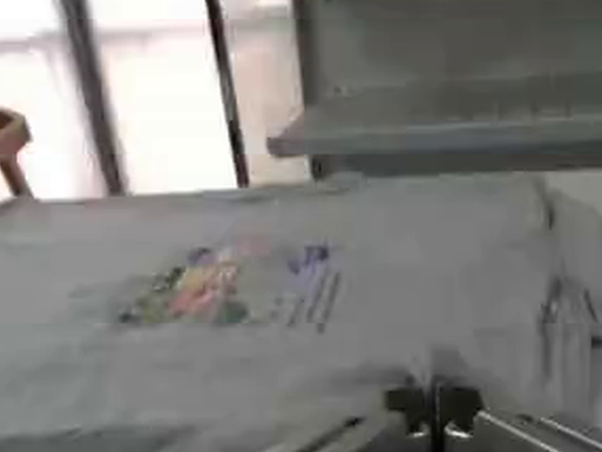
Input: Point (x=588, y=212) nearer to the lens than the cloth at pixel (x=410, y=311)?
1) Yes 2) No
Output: 2)
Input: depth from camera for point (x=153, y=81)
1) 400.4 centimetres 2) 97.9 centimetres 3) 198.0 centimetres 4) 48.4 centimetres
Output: 3)
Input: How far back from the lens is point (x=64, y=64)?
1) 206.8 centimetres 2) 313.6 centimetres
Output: 1)
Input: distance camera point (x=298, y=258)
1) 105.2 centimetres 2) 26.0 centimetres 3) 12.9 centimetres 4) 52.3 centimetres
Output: 4)
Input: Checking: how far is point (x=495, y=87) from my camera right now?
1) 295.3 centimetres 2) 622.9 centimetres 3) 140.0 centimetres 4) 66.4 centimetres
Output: 3)
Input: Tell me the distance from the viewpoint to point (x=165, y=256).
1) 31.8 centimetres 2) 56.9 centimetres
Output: 2)
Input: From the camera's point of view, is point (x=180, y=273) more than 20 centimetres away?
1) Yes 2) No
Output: 1)
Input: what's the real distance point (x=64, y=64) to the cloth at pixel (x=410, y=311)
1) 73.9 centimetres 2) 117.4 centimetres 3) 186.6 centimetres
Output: 3)
